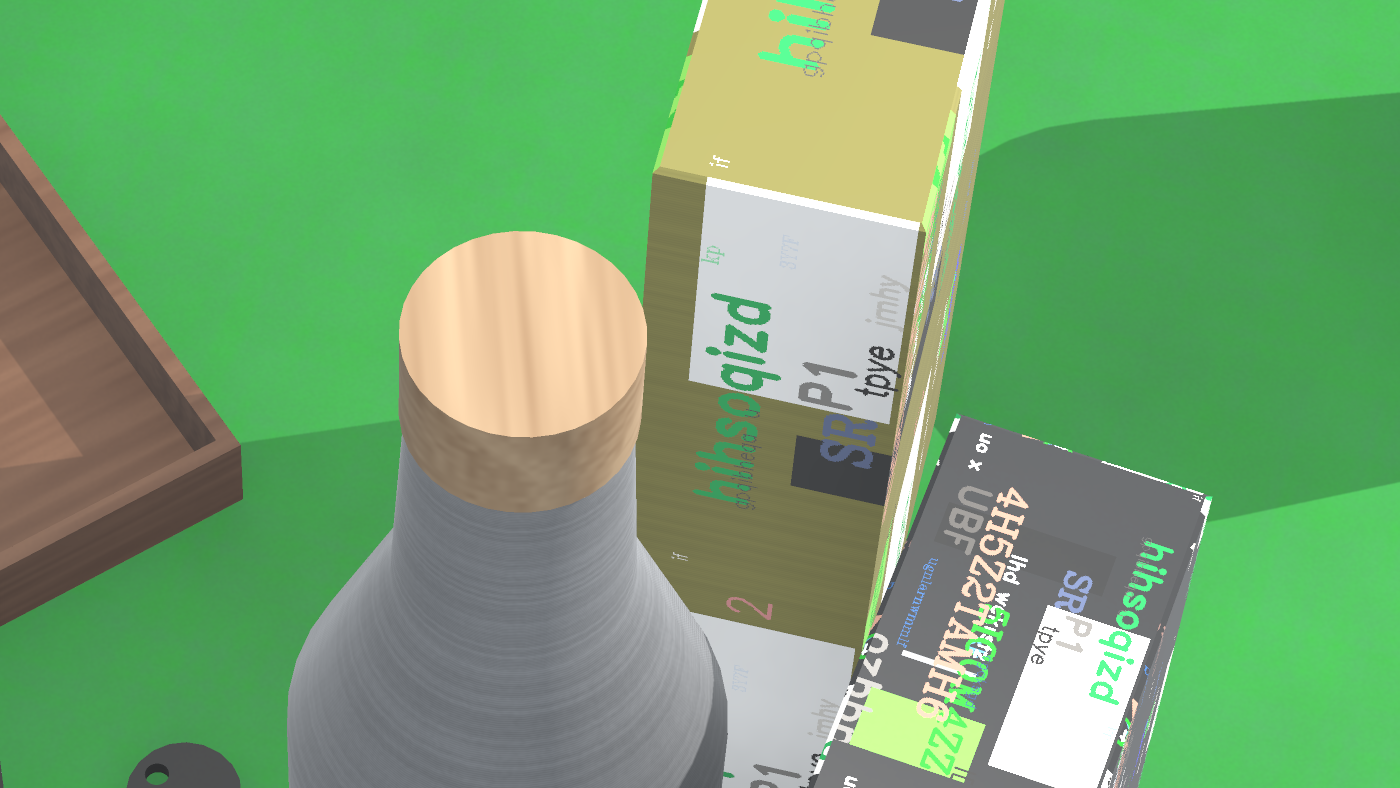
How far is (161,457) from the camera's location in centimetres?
87.3

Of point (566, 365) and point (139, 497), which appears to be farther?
point (139, 497)

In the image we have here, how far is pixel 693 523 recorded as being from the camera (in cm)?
77.0

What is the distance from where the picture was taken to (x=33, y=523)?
865mm

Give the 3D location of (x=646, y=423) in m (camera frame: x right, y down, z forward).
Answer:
(-0.008, 0.004, 0.750)

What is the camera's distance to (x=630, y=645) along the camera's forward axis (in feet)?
2.17

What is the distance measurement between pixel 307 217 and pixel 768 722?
14.8 cm

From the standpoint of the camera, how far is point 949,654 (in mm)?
675

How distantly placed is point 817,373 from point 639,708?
8.0cm

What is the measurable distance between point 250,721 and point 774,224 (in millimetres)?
187

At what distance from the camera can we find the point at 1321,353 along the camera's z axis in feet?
2.96

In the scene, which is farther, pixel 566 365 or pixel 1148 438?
pixel 1148 438

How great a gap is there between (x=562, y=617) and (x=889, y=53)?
109mm

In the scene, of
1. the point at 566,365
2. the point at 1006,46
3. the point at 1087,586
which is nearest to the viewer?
the point at 566,365

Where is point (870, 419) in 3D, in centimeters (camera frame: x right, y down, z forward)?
(2.5, 0.4, 73.6)

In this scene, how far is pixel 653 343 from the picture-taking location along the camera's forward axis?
733 mm

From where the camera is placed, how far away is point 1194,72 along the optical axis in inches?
36.75

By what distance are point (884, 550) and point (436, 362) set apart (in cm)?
19.0

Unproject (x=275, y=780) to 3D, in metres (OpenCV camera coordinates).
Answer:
(-0.070, 0.064, 0.843)

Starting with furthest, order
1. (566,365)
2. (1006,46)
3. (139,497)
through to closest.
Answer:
(1006,46) > (139,497) > (566,365)

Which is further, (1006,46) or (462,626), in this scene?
(1006,46)

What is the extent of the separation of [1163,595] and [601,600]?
0.08 metres

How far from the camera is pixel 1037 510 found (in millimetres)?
688
